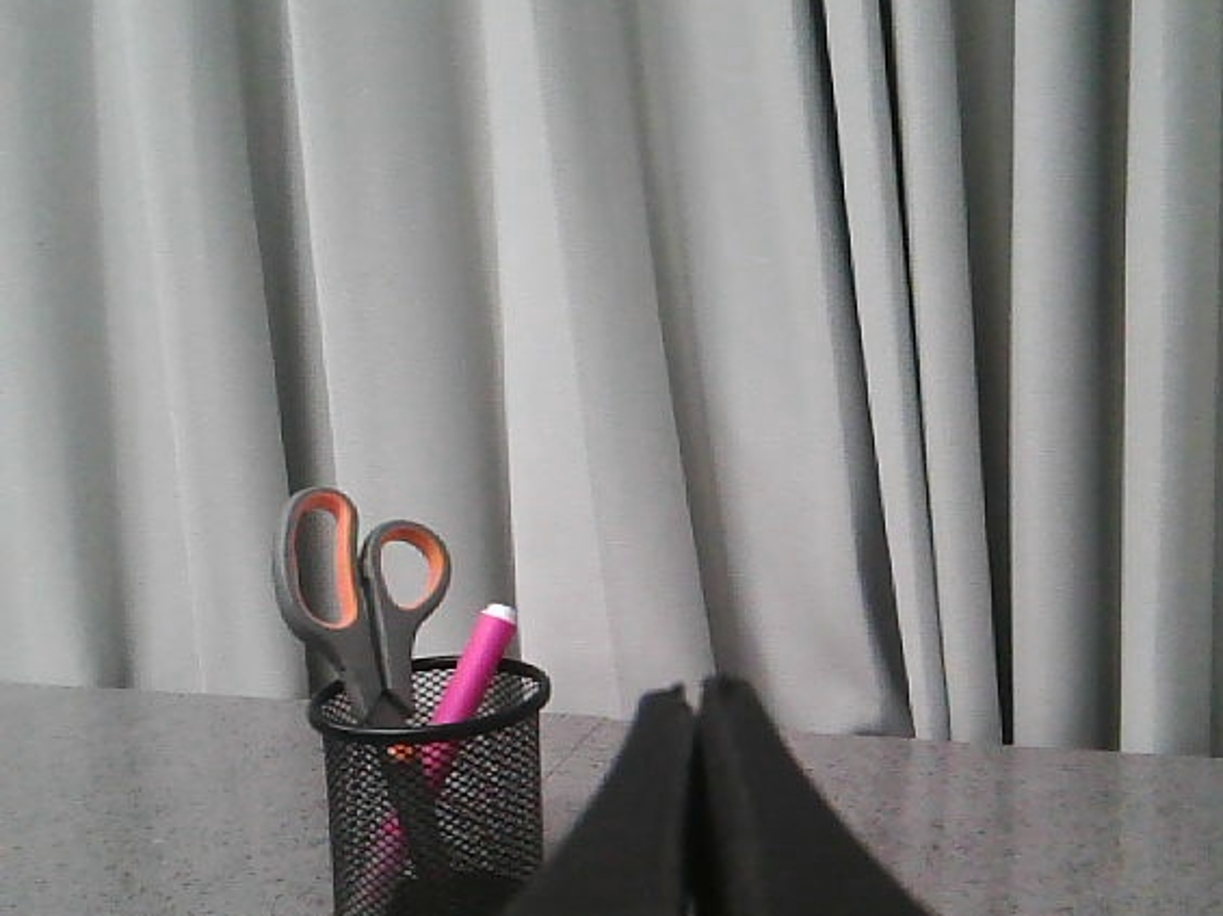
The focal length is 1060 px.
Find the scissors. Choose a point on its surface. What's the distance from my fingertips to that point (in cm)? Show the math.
Where the fingertips would meet: at (707, 763), depth ≈ 11.7 cm
Scissors: at (369, 639), depth ≈ 42.8 cm
Forward = object depth − fingertip depth = 42.8 − 11.7 = 31.1 cm
Right of the fingertips ≈ -13.4 cm
Down from the fingertips ≈ 3.4 cm
Distance = √(forward² + right² + down²) = √(31.1² + (-13.4)² + 3.4²) = 34.0 cm
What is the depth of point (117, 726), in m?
0.68
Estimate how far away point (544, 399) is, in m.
0.65
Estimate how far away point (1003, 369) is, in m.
0.61
